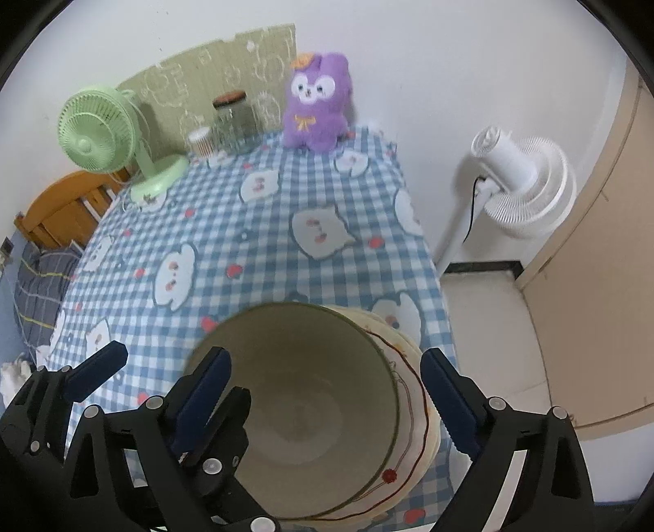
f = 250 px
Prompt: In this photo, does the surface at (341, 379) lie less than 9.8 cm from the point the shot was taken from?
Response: no

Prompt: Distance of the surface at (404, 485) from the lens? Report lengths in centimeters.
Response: approx. 14.1 cm

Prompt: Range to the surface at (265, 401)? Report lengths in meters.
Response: approx. 0.148 m

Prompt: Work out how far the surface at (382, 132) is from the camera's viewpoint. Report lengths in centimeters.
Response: approx. 51.9 cm

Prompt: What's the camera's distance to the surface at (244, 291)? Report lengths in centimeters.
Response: approx. 30.3 cm

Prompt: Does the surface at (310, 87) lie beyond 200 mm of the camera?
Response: yes

